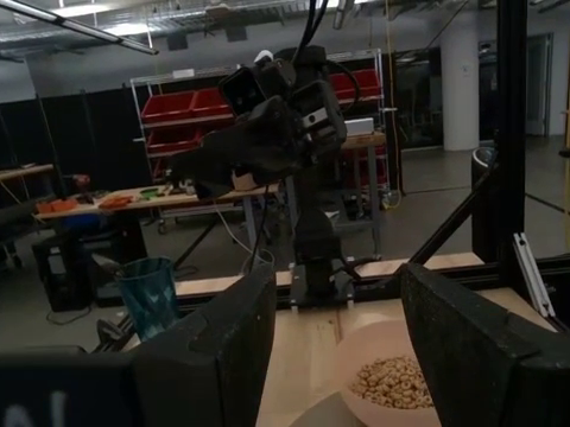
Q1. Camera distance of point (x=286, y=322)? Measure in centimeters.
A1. 70.8 cm

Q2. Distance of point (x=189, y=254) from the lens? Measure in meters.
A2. 3.537 m

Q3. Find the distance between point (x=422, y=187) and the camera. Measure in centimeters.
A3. 457.2 cm

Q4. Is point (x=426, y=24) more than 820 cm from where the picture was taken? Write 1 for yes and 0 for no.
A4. 0

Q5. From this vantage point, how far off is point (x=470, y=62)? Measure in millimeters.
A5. 5020 mm

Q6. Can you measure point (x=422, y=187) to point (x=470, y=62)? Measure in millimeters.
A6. 1979 mm

